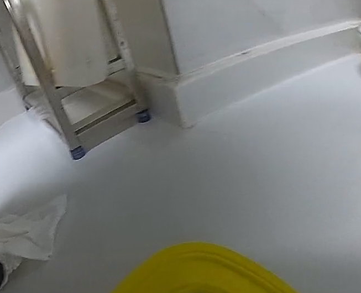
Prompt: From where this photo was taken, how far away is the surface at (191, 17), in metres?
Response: 0.268 m

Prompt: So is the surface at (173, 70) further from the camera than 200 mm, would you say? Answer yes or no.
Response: Yes

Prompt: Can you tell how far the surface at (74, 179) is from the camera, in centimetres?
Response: 26.2 cm

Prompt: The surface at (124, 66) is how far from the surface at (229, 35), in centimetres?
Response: 9.5 cm

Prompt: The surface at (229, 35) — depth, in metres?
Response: 0.295 m

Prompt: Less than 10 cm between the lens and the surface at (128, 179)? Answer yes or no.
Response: No

